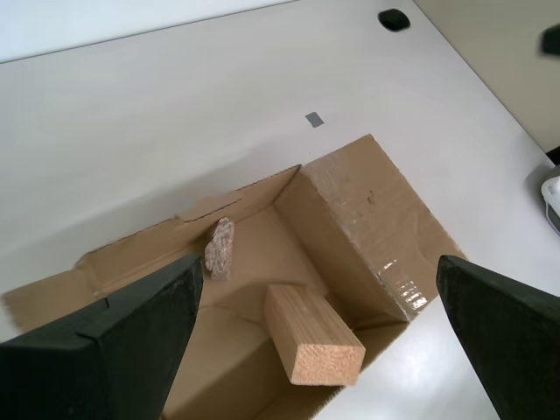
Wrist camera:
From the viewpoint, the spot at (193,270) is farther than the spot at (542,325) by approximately 3.1 cm.
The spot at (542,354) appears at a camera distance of 6.7 cm.
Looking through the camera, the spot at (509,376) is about 7.6 cm away.
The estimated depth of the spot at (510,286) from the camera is 8.0 cm.
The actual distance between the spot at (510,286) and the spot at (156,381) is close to 8.5 cm.
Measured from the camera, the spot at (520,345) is 7.2 cm away.
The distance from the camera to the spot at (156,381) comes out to 7.8 cm.
